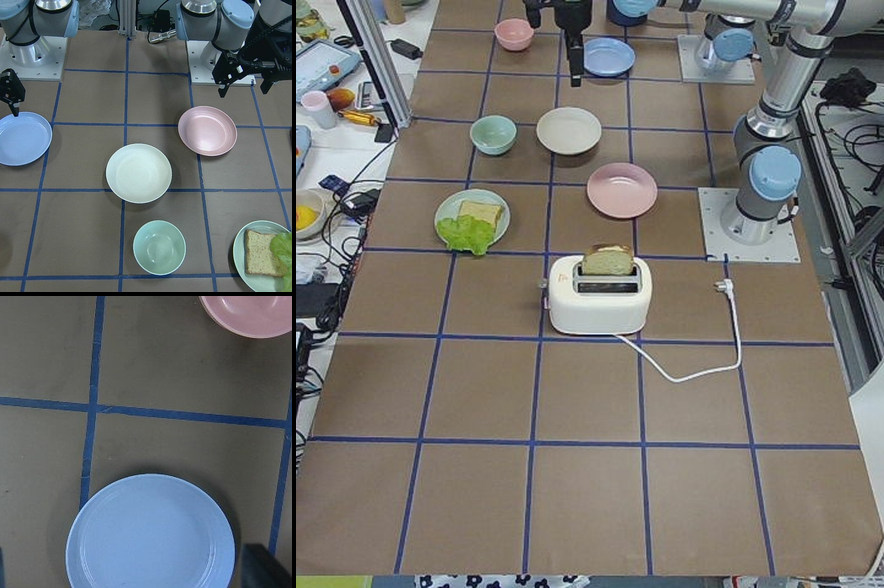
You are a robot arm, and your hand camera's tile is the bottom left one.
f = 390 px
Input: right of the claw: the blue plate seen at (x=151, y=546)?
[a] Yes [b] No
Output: [a]
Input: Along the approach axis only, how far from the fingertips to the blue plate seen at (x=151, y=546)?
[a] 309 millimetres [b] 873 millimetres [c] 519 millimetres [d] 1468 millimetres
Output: [a]
